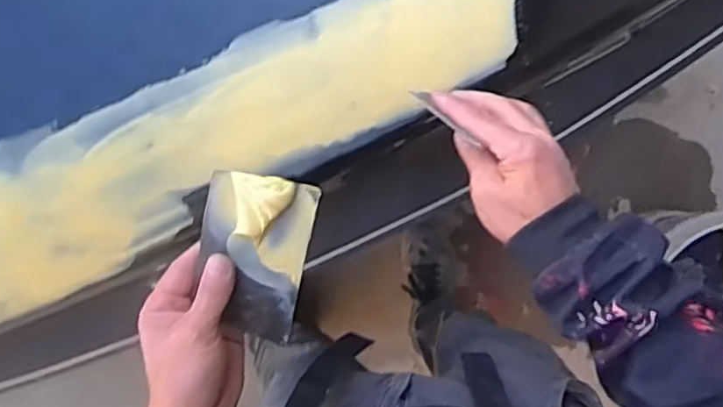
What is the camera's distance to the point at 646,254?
0.424m

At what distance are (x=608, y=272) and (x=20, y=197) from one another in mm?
481

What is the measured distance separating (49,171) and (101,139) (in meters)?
0.055

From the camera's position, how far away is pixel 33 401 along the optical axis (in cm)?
150.1

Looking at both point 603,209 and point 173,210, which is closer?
point 173,210

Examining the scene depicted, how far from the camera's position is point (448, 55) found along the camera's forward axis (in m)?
0.564

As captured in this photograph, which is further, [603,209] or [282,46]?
[603,209]

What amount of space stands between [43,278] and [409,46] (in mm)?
382

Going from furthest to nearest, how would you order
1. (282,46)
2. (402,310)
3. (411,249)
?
(402,310) → (411,249) → (282,46)

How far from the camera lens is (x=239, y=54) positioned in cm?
56.1

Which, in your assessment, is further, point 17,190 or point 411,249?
point 411,249

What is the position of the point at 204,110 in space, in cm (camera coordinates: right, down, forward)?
(-13.5, -8.0, 57.6)

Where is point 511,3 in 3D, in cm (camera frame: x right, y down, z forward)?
(12.6, -16.8, 55.7)

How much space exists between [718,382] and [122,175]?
0.470 meters

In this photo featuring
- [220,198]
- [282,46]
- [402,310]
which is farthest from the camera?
[402,310]

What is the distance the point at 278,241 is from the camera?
464 mm

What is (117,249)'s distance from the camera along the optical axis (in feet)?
1.991

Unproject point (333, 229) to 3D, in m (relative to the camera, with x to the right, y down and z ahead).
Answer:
(-0.033, 0.030, 0.816)

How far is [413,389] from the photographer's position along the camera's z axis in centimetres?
67.1

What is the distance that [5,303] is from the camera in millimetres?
621

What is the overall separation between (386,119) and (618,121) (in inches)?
34.41

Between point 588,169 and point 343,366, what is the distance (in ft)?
2.545

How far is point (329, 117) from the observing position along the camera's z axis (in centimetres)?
58.6
